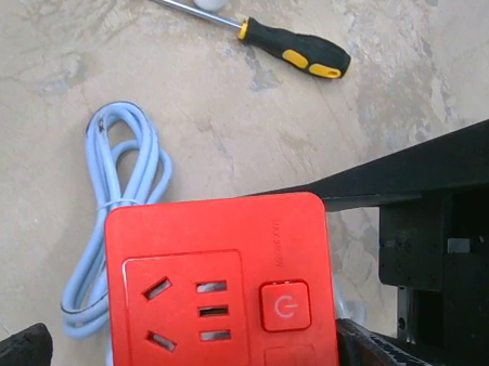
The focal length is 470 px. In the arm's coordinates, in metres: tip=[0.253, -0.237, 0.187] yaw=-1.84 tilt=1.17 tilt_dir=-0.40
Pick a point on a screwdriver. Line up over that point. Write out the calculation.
Screwdriver: at (314, 54)
Going straight down, the gripper lands at: (193, 327)
Error right in the image ≈ 0.139 m
Error up in the image ≈ 0.258 m
Image right, in the arm's axes = (cos(yaw), sin(yaw)) = (cos(-1.84), sin(-1.84)) = (-0.266, -0.964)
Image up, in the arm's axes = (-sin(yaw), cos(yaw)) = (0.964, -0.266)
Move = error right × image right + error up × image up = 0.139 × (-0.266, -0.964) + 0.258 × (0.964, -0.266) = (0.212, -0.203) m
New position = tip + move = (0.253, -0.237) + (0.212, -0.203) = (0.465, -0.440) m
Distance to move = √(0.212² + (-0.203)²) = 0.294 m
Lined up already (within 0.02 m)? 0.294 ≥ 0.02, so no
